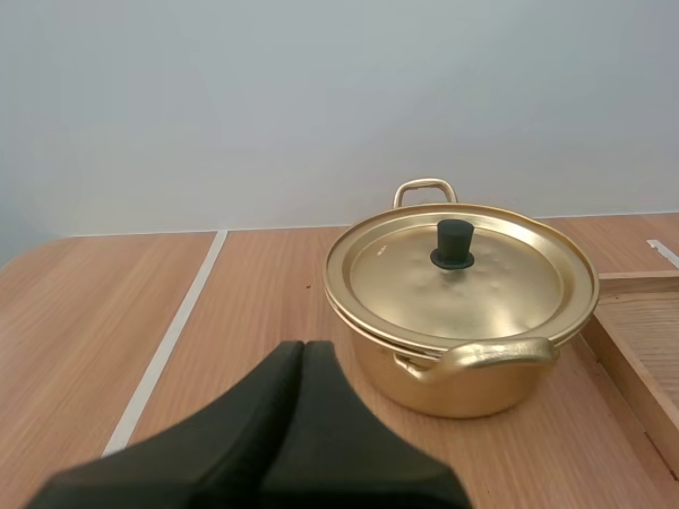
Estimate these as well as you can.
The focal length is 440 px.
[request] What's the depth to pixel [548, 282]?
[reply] 26.0 cm
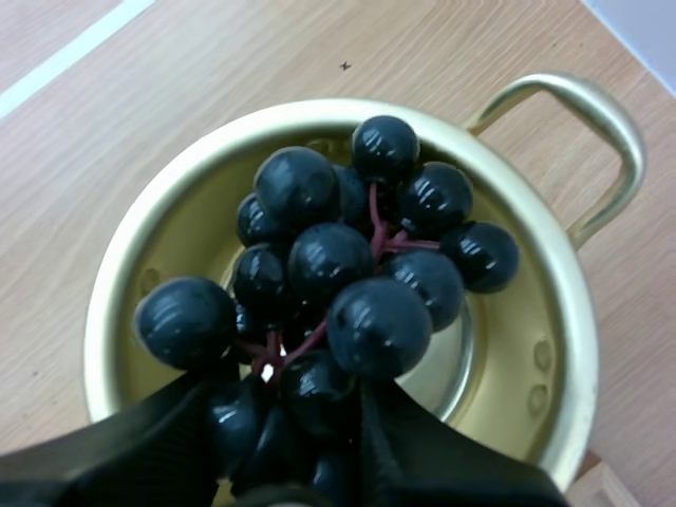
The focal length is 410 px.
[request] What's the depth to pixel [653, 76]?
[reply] 20.4 cm
